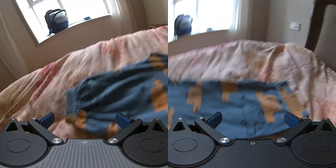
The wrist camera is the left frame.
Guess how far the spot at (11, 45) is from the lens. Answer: The depth is 1.078 m.
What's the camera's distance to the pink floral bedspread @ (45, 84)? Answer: 0.291 m, roughly.
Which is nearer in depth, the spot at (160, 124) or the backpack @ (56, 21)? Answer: the spot at (160, 124)
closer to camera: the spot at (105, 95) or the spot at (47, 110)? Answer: The spot at (105, 95) is the nearer one.
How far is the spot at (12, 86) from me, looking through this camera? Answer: Maybe 0.339 m.
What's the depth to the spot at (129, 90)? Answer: Its depth is about 0.183 m.
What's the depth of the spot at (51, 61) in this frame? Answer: The spot at (51, 61) sits about 1.523 m away.
